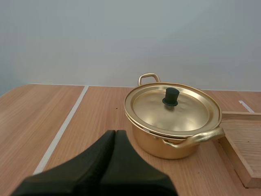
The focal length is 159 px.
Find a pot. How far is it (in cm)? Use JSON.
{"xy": [175, 136], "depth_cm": 21.5}
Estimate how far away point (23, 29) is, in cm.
41.3
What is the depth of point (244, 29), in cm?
40.4
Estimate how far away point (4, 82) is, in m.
0.50
